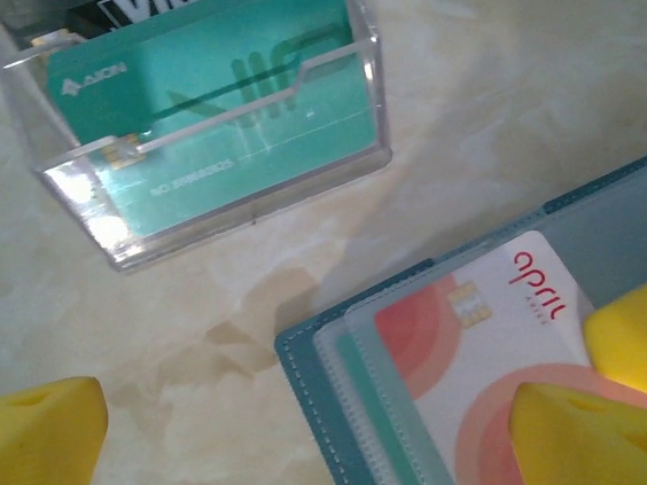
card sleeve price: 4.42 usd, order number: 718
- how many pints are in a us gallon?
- 8 pints
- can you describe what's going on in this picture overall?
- a clear plastic holder with green and black cards sits on a beige, marble-looking surface. at the lower right there's a blue-green stitched card wallet with a white and red card in a clear sleeve. yellow gripper fingertips poke in along the bottom and right edges.
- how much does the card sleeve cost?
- the card sleeve costs 4.42 usd.
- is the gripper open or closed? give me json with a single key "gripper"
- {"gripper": "open"}
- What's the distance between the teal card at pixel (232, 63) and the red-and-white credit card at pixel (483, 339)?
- The 3D distance between the teal card at pixel (232, 63) and the red-and-white credit card at pixel (483, 339) comes to 0.109 meters.
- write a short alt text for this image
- a clear box of cards and an open card wallet on a beige marbled surface, with yellow gripper tips at the edges.
